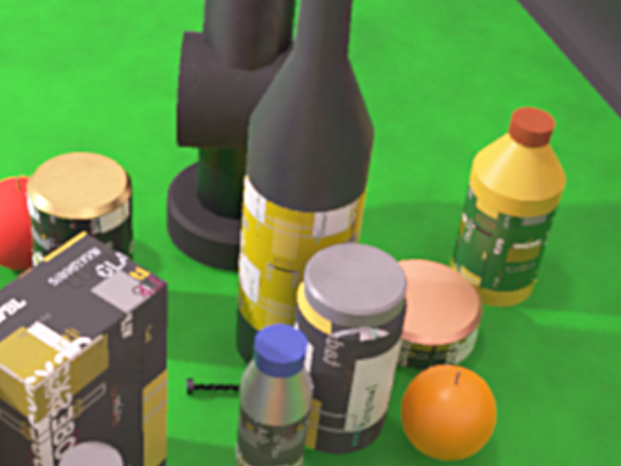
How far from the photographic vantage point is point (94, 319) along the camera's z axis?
1.872 feet

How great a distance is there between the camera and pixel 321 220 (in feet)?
2.232

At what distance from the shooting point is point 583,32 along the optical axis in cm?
119.5

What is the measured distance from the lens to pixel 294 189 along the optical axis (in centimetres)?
66.5

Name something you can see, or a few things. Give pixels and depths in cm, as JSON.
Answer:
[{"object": "can", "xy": [437, 317], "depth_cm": 78.2}, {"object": "box", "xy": [60, 384], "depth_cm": 55.4}, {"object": "bottle", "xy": [305, 150], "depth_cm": 64.9}]

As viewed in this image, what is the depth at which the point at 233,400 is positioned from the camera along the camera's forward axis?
0.755m

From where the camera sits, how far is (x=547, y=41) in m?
1.157

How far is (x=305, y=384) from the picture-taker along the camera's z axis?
25.62 inches
